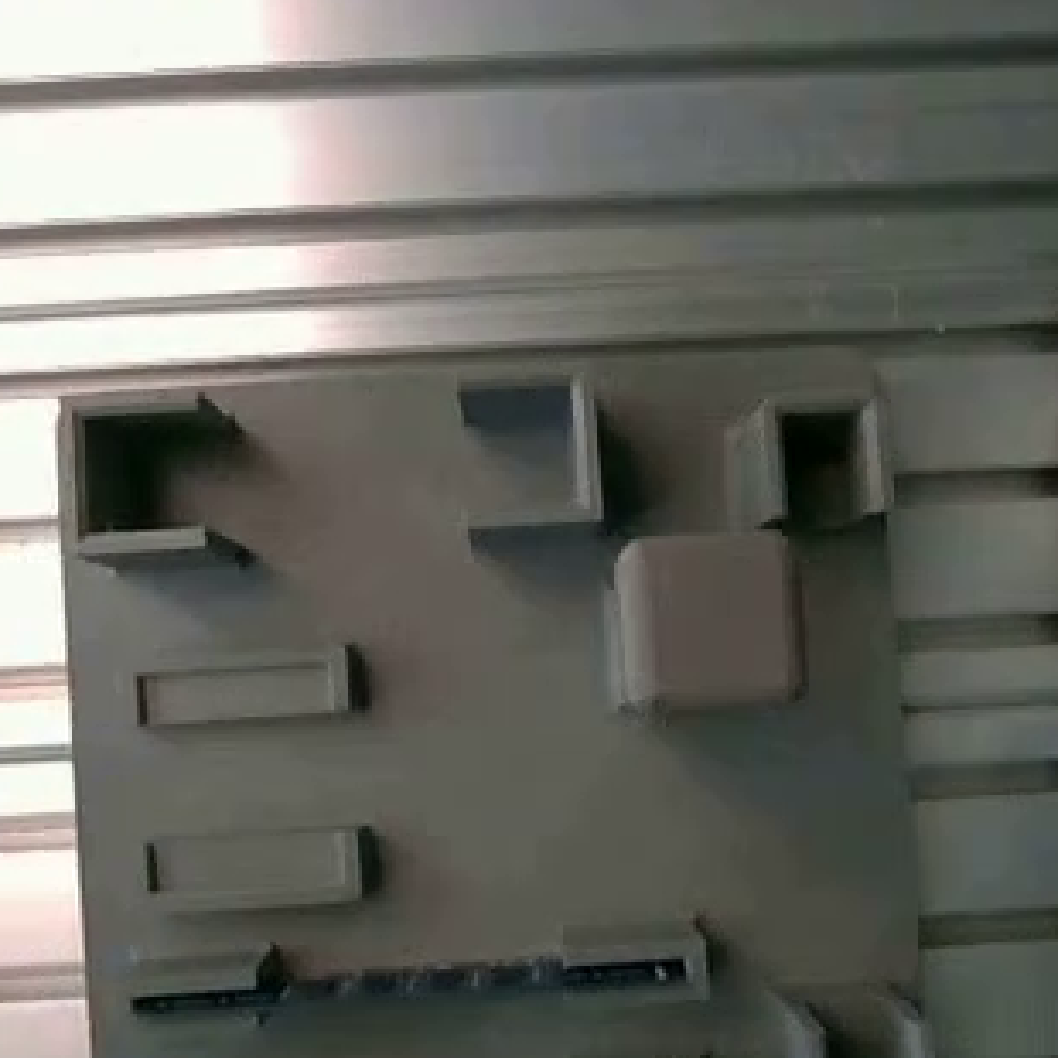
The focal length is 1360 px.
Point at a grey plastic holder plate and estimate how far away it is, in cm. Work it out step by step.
Pixel: (411, 889)
Edges: (79, 786), (900, 737)
Apparent size = sqrt((900 - 79)^2 + (786 - 737)^2) = 822 px
True size: about 21.6 cm
Depth = focal length * true size / apparent size = 1360 * 21.6 / 822 = 35.7 cm
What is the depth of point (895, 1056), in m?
0.327
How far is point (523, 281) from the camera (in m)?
0.364
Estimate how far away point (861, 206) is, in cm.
36.7
